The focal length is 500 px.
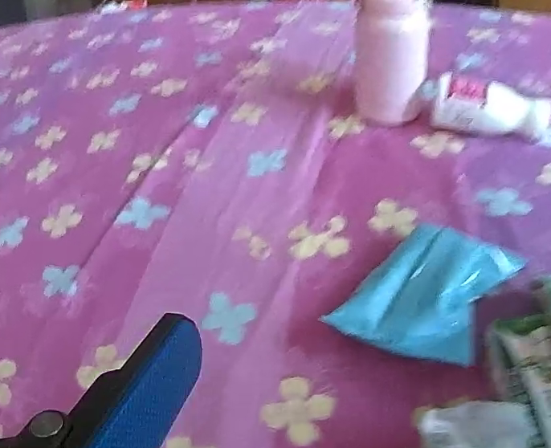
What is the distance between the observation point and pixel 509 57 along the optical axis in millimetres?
550

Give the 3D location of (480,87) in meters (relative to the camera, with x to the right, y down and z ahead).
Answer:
(0.180, -0.123, 0.403)

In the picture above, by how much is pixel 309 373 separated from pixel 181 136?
11.48 inches

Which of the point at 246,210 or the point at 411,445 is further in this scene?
the point at 246,210

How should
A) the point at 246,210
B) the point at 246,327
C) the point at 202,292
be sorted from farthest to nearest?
the point at 246,210
the point at 202,292
the point at 246,327

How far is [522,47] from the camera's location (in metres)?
0.568

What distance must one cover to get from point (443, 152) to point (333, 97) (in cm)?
14.6

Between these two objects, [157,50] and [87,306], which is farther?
[157,50]

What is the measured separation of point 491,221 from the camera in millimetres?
346

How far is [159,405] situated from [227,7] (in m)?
0.787

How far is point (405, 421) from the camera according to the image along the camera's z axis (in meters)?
0.248

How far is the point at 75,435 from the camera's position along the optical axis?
2.99 inches

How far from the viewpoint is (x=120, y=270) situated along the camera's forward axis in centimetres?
36.2

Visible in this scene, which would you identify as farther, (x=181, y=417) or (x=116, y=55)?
(x=116, y=55)

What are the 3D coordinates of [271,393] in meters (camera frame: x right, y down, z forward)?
(-0.006, 0.097, 0.274)

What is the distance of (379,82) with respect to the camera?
0.432 meters

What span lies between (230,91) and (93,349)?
1.098ft

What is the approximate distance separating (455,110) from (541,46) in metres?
0.287

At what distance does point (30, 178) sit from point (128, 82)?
0.197 m

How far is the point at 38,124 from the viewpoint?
554 mm

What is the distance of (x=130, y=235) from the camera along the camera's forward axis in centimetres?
38.9

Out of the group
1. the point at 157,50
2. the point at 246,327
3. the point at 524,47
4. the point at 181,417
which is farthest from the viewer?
the point at 157,50

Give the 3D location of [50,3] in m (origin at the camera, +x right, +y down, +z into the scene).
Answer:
(-1.072, -0.924, 1.904)
